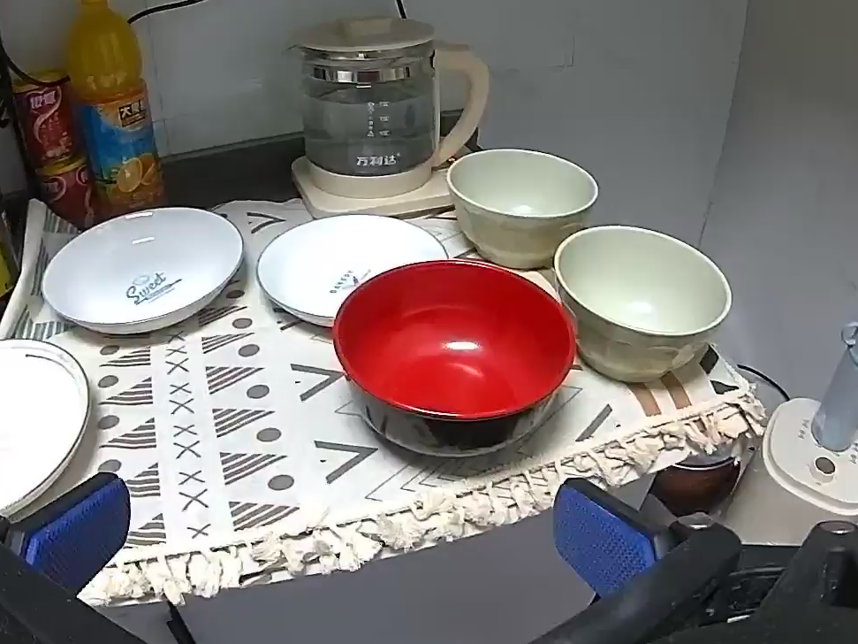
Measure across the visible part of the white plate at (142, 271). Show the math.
True size ≈ 19.3 cm
Edges: (48, 303), (241, 238)
Size in pixels = √((241 - 48)² + (303 - 238)²) = 204 px
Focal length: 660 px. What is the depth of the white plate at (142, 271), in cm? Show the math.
Distance from the camera = focal length × true size / size in pixels = 660 × 19.3 / 204 = 62.4 cm
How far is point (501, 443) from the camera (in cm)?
40.5
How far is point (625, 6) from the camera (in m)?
0.82
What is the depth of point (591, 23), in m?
0.82
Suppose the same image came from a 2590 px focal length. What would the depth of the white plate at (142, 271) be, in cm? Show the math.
Distance from the camera = focal length × true size / size in pixels = 2590 × 19.3 / 204 = 245.0 cm
